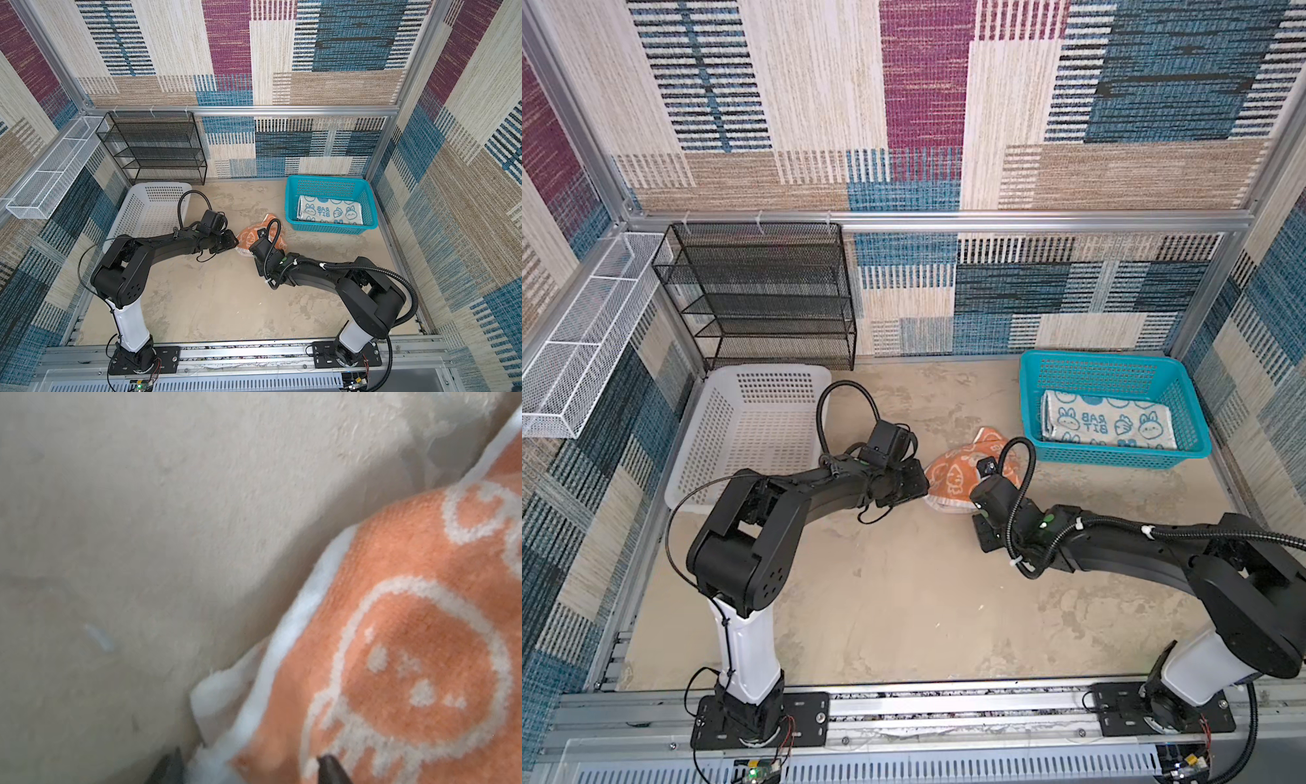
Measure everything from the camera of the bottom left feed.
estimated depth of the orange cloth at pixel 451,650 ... 11.5cm
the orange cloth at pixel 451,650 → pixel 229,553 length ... 7.4cm
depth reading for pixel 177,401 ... 8.7cm
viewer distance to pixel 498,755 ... 11.1cm
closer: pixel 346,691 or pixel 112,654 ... pixel 112,654
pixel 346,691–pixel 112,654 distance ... 6.7cm
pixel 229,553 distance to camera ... 10.0cm
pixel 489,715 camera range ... 11.4cm
